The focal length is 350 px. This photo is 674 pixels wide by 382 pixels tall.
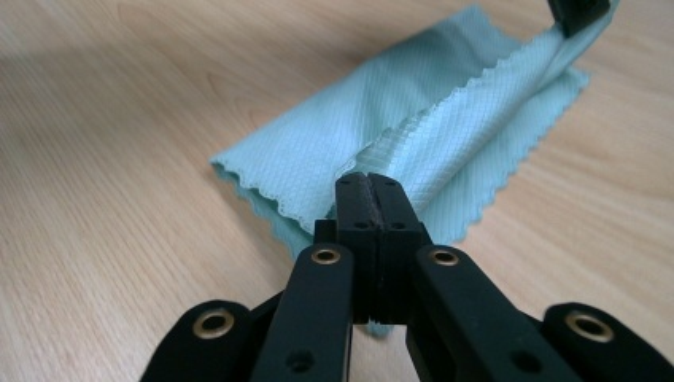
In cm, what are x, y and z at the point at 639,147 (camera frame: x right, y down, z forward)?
(17.4, -2.5, 19.6)

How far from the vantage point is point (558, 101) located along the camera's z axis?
0.717 feet

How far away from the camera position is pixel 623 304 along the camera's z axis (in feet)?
0.44

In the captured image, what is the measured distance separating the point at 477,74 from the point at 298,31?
0.434 ft

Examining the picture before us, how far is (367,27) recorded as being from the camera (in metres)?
0.27

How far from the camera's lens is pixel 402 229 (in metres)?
0.08

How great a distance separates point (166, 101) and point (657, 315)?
0.25m

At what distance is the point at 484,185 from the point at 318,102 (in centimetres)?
9.9

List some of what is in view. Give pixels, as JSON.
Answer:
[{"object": "cloth", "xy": [412, 136]}]

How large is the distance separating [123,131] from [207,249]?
89 mm

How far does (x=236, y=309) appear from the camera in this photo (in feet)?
0.20

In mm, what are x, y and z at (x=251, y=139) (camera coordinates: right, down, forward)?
(-43, -26, 176)

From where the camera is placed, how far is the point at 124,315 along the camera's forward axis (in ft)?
0.39

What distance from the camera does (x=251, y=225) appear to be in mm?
146

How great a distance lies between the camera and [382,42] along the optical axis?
25.4 centimetres

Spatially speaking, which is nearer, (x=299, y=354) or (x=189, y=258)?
(x=299, y=354)

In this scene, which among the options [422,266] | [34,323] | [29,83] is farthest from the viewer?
[29,83]

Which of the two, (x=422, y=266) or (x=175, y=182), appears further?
(x=175, y=182)
